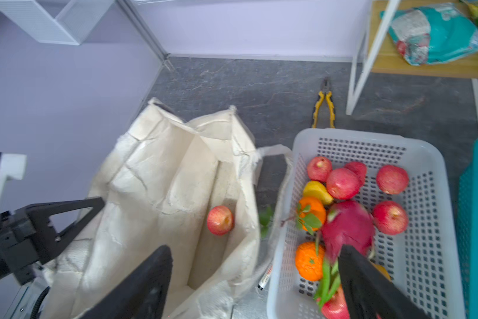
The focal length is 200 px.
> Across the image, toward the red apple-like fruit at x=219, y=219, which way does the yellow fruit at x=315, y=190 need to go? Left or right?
left
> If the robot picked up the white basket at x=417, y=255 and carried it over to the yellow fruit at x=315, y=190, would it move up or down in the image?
up
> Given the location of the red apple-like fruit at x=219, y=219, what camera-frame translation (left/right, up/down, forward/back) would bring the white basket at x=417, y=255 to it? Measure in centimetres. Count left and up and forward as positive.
36.5, 2.8, 8.9
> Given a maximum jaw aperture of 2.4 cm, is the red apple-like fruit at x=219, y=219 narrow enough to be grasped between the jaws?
No.
